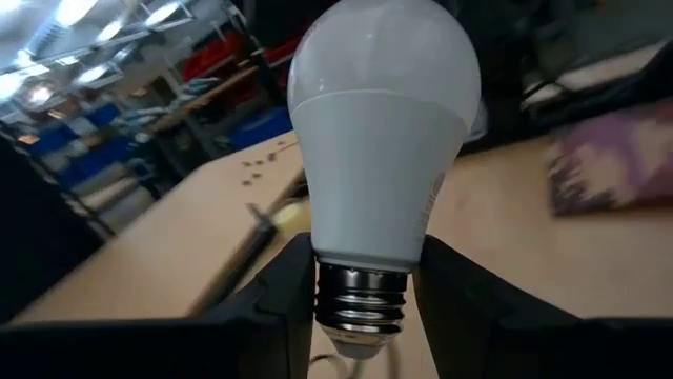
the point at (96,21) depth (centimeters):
418.4
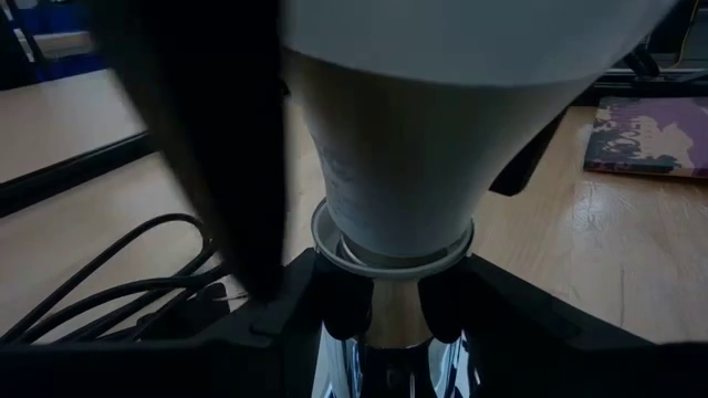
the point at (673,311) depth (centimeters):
15.1
